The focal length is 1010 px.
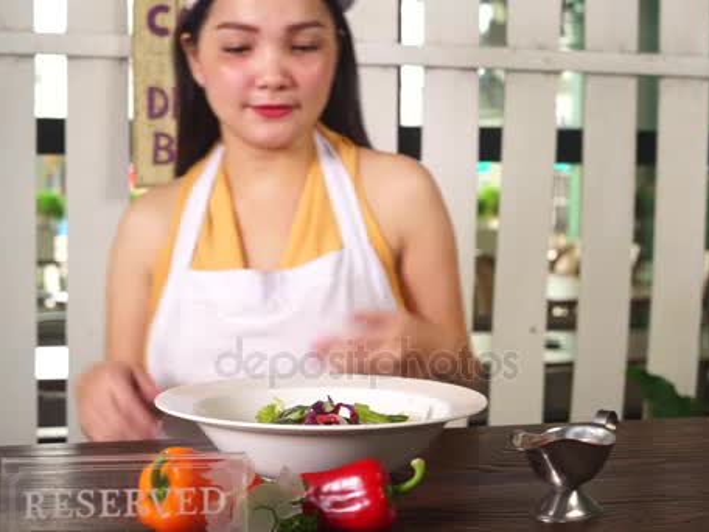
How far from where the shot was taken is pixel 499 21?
8.57 ft

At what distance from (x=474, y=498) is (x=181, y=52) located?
4.44 feet

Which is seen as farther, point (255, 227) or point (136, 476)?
point (255, 227)

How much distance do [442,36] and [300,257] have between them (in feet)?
2.25

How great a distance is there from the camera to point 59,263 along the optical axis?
3162 mm

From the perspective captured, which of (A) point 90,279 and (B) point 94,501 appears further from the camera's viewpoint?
(A) point 90,279

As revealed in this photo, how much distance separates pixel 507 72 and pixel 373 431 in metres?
1.58

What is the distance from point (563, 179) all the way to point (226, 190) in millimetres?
961

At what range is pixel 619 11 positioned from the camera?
2.63 m

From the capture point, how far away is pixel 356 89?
2365mm

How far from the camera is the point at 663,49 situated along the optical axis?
2.68m

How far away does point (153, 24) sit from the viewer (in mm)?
2248

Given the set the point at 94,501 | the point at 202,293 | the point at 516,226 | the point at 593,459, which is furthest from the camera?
the point at 516,226

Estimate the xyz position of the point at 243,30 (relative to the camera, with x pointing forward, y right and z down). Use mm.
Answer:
(2153, -236, -499)

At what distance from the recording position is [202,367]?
7.29 ft

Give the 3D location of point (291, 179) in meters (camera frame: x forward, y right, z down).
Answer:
(2.24, -0.14, -0.19)

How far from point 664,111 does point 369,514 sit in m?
1.95

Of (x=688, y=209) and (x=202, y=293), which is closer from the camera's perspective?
(x=202, y=293)

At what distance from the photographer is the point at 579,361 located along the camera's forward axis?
273cm

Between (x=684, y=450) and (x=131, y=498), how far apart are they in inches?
35.4

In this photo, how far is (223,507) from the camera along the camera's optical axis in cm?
95

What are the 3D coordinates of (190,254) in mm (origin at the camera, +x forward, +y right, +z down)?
(2217, -358, -25)

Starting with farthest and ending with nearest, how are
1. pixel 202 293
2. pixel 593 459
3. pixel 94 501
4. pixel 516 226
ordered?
pixel 516 226 → pixel 202 293 → pixel 593 459 → pixel 94 501
